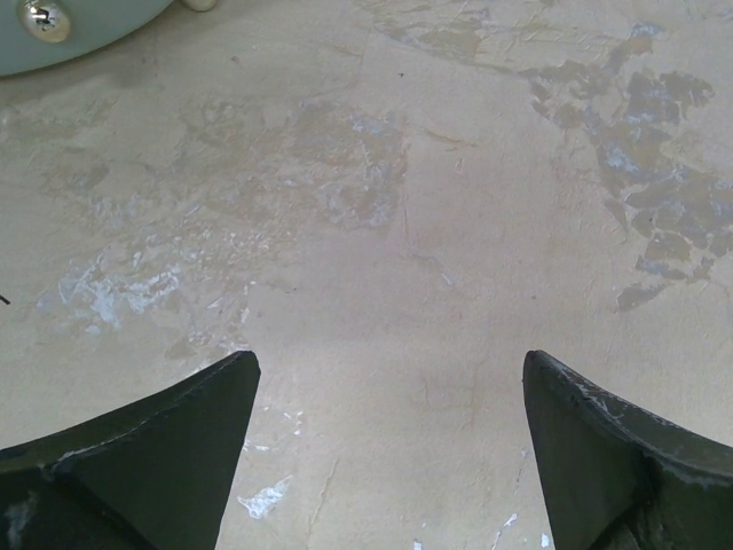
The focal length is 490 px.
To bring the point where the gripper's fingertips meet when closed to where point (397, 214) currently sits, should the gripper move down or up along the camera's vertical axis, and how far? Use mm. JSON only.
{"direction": "up", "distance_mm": 62}

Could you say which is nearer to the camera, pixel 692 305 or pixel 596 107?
pixel 692 305

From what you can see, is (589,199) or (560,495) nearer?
(560,495)

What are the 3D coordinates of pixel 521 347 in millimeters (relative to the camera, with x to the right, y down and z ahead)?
(93, 43, 285)

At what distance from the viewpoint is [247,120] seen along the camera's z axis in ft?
1.051

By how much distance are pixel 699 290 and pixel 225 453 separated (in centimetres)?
29.3

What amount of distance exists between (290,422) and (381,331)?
0.237ft

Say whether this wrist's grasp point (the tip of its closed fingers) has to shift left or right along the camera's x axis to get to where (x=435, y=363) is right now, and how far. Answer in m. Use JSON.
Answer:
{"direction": "right", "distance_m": 0.033}

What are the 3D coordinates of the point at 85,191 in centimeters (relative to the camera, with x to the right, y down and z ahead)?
(-16.8, -5.0, 31.4)

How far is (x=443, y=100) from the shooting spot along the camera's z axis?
0.319 meters

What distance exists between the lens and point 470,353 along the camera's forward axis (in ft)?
0.936

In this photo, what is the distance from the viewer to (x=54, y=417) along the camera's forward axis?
288 mm

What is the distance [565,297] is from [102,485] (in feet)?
0.877

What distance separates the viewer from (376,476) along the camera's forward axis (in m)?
0.274

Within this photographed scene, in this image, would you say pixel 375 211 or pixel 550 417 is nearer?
pixel 550 417

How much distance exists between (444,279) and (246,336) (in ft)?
0.396

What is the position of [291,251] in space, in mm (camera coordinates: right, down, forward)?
(-44, -14, 302)

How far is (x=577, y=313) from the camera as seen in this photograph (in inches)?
11.31

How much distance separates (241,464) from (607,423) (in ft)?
0.777

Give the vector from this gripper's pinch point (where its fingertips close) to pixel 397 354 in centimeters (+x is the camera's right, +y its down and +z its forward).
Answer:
(1.1, 2.1, 13.9)

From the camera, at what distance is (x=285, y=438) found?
28.0 centimetres

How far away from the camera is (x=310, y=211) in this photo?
1.005 ft

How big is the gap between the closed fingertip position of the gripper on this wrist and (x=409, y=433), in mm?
146

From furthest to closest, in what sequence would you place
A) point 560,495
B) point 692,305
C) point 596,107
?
point 596,107
point 692,305
point 560,495

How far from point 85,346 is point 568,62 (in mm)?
349

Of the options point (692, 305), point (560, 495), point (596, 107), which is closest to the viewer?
point (560, 495)

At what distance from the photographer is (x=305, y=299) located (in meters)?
0.296
